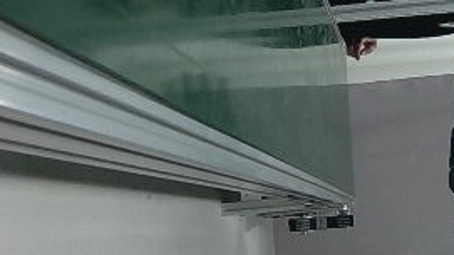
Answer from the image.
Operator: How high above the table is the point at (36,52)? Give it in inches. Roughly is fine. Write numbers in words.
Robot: zero inches
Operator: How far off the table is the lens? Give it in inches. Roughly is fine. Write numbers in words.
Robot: four inches
